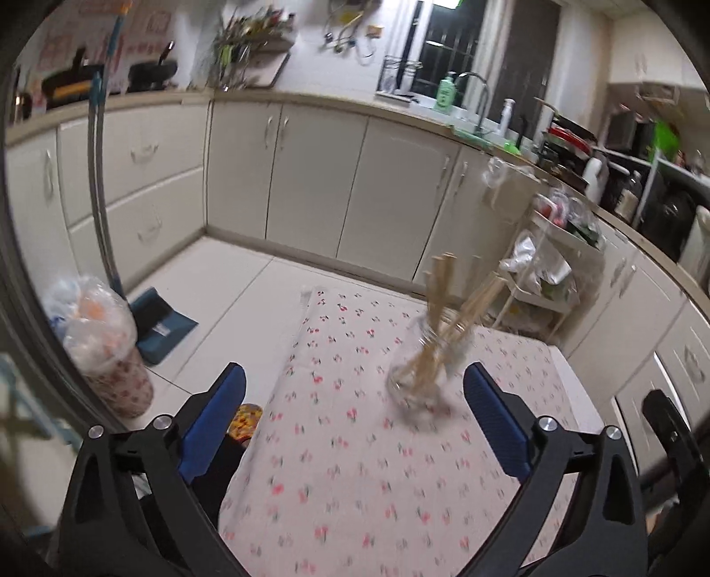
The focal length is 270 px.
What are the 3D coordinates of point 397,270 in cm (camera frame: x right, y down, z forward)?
(21.4, -8.3, 128.1)

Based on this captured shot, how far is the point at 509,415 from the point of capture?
7.3cm

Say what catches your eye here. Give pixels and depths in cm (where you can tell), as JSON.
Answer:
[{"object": "wire trolley", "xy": [546, 275]}, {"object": "bagged bin", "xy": [104, 342]}, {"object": "cherry-print tablecloth", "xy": [355, 466], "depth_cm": 26.4}, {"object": "blue dustpan", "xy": [162, 324], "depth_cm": 79.4}, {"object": "clear glass jar", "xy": [424, 369]}]

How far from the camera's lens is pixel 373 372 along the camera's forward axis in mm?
387

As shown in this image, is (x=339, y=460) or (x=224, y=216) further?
(x=224, y=216)

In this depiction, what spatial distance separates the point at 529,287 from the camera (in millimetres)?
924

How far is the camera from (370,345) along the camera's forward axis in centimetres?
43.0

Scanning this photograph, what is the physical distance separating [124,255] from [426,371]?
3.757 feet

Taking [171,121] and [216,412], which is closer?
[216,412]

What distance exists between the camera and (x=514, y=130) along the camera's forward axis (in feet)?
4.360

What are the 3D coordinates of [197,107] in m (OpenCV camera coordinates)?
(-0.697, -0.812, 0.880)

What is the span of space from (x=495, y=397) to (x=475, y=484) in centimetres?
29.6

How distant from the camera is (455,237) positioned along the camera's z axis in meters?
1.121

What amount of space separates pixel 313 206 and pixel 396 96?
0.893 m

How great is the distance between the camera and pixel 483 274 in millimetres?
1171

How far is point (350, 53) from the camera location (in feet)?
3.819

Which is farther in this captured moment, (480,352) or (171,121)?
(171,121)

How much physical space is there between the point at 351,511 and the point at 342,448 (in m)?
0.080
